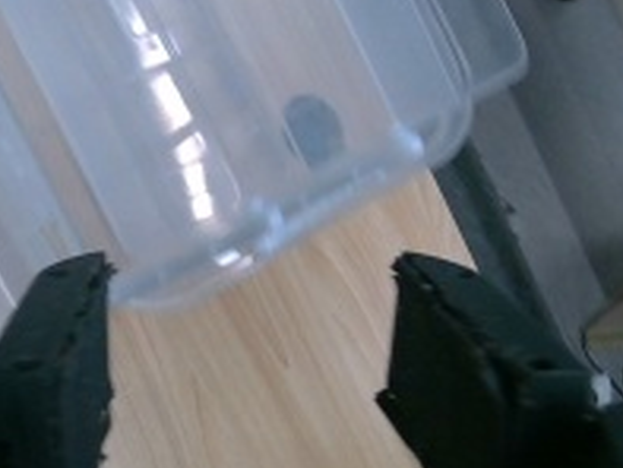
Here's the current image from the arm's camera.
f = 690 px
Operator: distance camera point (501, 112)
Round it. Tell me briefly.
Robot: About 156 centimetres.
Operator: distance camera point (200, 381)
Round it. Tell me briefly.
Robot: About 36 centimetres.
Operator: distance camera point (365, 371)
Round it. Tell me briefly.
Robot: About 43 centimetres.
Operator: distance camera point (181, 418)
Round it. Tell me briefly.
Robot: About 35 centimetres.
